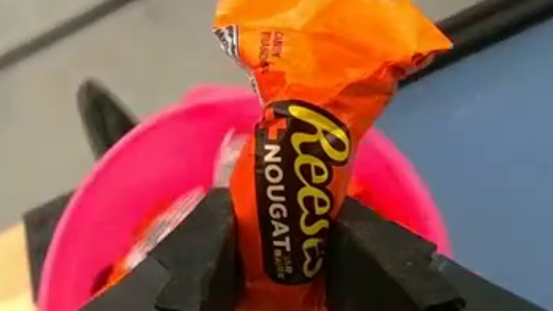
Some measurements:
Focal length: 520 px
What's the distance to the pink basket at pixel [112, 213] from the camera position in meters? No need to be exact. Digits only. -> 0.21
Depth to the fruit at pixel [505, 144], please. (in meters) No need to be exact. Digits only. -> not in view
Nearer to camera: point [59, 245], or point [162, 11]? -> point [59, 245]
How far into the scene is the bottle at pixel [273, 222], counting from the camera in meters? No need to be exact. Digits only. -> no bottle in view
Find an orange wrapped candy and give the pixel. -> [309, 110]
